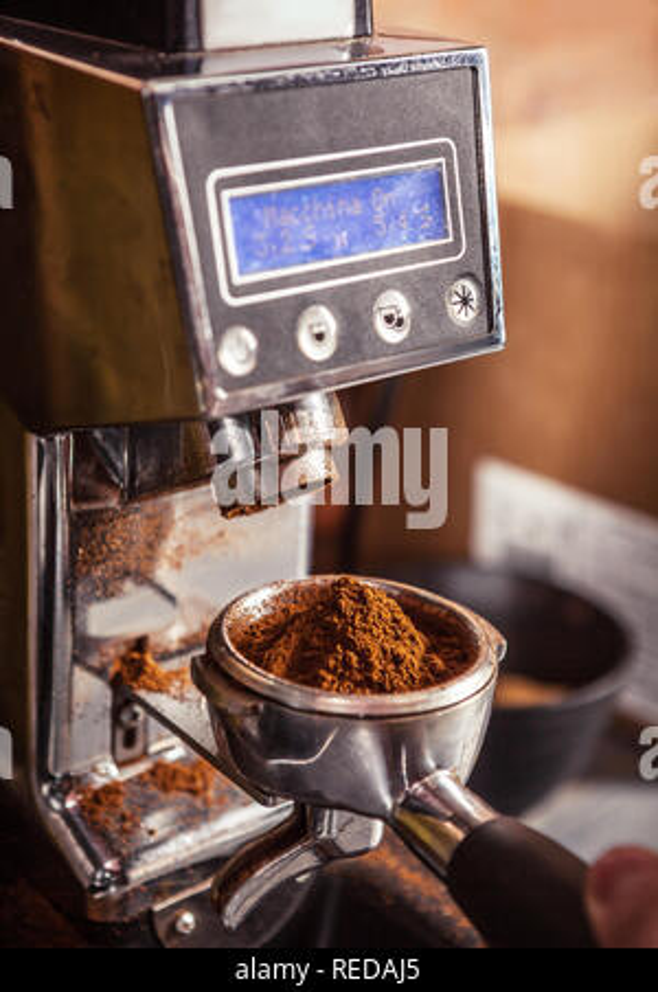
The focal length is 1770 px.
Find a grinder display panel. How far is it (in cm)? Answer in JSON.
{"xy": [336, 222], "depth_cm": 53.1}
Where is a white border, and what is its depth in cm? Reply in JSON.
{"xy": [319, 178], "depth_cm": 52.5}
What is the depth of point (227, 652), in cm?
55.5
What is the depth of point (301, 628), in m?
0.571
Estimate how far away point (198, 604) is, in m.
0.667
